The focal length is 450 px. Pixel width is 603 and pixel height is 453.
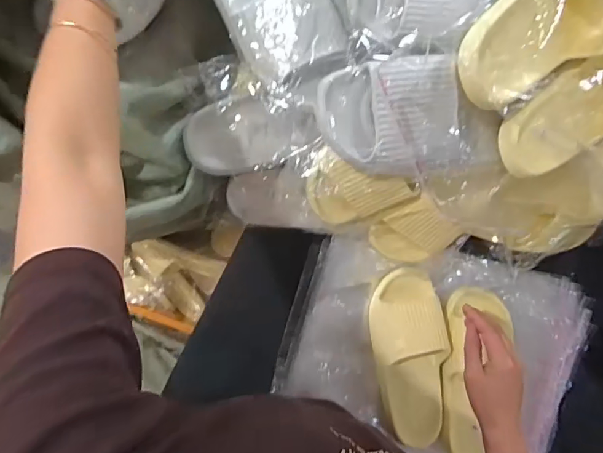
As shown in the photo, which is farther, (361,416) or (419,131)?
(361,416)

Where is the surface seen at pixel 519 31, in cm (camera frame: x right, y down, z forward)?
(20.5, -18.2, 40.4)

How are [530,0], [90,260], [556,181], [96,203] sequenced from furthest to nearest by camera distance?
[556,181] > [530,0] > [96,203] > [90,260]

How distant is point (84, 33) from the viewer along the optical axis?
40.4cm

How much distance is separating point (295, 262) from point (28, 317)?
0.452 meters

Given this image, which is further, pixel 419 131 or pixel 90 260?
pixel 419 131

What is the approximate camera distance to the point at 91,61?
39.5 centimetres

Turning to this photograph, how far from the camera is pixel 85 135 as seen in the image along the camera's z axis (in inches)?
14.23

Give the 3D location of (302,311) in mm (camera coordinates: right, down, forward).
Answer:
(4, 129, 677)

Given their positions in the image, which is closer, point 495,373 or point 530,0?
point 530,0

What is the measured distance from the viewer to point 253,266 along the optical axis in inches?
27.14

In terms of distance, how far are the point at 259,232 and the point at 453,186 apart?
0.311 meters

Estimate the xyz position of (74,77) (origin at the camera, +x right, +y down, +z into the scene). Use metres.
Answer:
(-0.181, -0.120, 0.379)

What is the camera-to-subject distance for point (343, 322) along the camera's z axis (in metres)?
0.678

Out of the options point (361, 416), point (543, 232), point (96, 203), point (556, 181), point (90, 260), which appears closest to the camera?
point (90, 260)

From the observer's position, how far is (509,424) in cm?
46.8

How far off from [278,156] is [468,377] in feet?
1.130

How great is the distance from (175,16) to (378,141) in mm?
342

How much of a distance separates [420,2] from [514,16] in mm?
90

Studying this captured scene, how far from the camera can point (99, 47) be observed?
410mm

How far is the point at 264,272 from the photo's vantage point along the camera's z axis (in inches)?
27.15

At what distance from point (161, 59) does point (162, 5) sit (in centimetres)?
6.6

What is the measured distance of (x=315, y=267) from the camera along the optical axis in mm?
678
